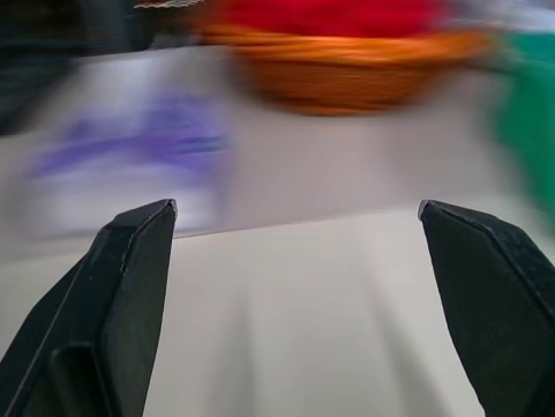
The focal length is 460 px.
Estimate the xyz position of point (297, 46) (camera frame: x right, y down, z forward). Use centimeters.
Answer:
(1.4, -11.7, 32.4)

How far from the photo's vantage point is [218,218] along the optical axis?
0.887 ft

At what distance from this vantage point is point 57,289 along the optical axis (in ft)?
0.224

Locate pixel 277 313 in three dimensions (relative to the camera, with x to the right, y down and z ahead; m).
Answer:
(0.000, 0.048, 0.212)

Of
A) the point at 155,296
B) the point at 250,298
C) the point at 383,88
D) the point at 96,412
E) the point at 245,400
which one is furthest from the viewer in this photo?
the point at 383,88

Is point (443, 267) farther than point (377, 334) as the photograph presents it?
No

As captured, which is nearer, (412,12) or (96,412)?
(96,412)

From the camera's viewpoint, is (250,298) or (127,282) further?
(250,298)

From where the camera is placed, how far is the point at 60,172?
0.841 feet

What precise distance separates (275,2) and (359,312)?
0.263 meters

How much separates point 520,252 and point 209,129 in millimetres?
239

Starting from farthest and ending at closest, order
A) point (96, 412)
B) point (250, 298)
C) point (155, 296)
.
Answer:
point (250, 298) → point (155, 296) → point (96, 412)

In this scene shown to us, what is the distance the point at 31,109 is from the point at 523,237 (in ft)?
1.263

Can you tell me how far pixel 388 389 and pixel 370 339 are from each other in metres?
0.025

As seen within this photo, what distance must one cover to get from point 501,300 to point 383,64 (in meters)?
0.269

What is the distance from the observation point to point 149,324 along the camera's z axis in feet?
0.265

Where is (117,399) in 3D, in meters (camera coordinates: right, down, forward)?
(-0.023, 0.027, 0.065)

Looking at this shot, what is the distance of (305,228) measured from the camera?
26.5 cm

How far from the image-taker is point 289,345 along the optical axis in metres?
0.197

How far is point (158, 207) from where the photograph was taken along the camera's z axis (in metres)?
0.094

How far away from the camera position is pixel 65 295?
0.067 m

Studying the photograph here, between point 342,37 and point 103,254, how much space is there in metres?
0.293

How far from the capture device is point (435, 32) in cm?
33.7
